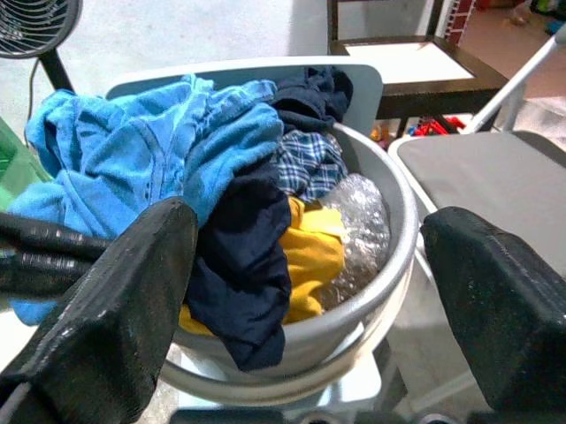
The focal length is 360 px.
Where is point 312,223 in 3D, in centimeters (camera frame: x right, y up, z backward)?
(2.6, -1.3, -32.0)

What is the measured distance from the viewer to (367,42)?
112.9cm

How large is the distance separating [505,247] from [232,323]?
202 mm

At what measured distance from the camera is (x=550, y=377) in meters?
0.063

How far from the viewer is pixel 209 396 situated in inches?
13.43

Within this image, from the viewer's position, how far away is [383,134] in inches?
44.78

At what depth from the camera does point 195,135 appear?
0.271 m

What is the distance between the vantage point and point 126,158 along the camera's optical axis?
24.4 centimetres

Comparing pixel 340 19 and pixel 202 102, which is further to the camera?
pixel 340 19

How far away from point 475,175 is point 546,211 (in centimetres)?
13.1

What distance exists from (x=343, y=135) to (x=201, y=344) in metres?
0.315

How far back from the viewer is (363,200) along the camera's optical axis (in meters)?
0.399

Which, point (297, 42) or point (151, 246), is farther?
point (297, 42)

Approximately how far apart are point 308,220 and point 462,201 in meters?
0.424

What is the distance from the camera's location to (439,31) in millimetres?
1214

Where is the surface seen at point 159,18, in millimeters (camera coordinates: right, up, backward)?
(-399, 612, -1142)

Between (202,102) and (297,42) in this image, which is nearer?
(202,102)

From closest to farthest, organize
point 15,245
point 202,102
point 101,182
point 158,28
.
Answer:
point 15,245
point 101,182
point 202,102
point 158,28

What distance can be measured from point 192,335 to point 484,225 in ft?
0.777

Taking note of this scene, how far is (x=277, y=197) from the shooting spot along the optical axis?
26.1 cm

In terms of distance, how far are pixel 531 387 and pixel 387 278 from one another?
246 millimetres

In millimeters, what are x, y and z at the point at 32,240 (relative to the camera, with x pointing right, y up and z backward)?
(-122, -15, -173)

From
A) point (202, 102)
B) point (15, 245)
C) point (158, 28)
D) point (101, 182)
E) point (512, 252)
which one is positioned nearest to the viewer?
point (512, 252)
